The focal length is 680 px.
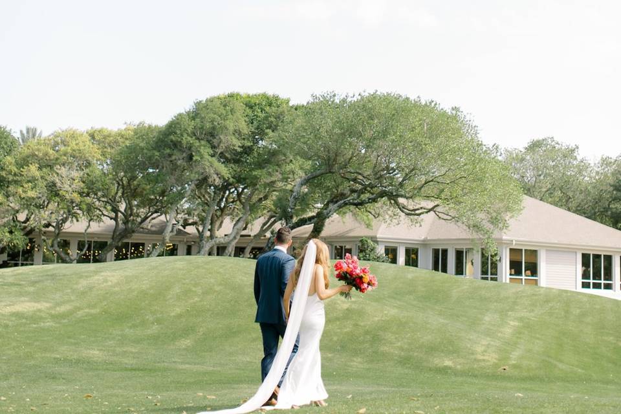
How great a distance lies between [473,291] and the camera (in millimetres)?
27703

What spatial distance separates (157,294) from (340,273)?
15841 mm

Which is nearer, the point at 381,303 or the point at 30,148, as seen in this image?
the point at 381,303

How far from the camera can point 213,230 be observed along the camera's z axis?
147ft

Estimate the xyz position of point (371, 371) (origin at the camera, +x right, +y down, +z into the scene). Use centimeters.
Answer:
(148, 398, 1653)

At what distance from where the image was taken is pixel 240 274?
25.4 meters

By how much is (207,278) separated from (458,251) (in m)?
20.1

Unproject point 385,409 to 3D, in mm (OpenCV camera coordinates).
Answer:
(853, 2289, 7750)

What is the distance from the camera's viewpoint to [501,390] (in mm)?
13664

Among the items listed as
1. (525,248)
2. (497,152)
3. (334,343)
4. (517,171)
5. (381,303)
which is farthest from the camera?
(517,171)

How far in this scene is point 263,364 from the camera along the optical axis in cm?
830

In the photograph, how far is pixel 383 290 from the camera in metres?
27.0

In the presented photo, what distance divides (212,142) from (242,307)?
62.2 feet

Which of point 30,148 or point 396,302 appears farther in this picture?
point 30,148

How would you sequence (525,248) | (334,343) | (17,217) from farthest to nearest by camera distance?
(17,217) > (525,248) > (334,343)

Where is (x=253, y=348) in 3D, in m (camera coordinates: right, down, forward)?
(-1.56, 3.87, 18.64)

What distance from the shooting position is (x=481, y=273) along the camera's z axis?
129 feet

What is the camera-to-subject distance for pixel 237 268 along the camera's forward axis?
2650 centimetres

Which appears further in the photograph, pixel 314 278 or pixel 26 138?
pixel 26 138

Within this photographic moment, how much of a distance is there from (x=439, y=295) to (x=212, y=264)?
29.8 ft

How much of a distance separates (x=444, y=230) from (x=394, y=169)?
442 inches

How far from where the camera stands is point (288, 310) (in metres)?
8.20

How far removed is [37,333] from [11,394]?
9.23 m
